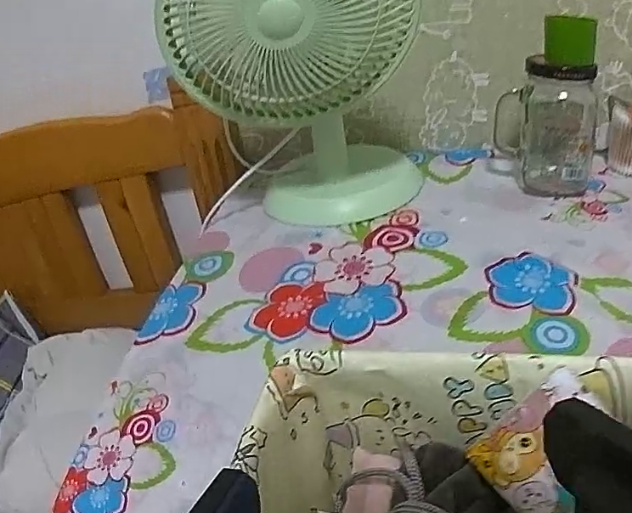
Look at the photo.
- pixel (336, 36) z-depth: 0.38 m
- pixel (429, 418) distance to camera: 0.21 m
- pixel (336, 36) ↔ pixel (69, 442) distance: 0.42 m
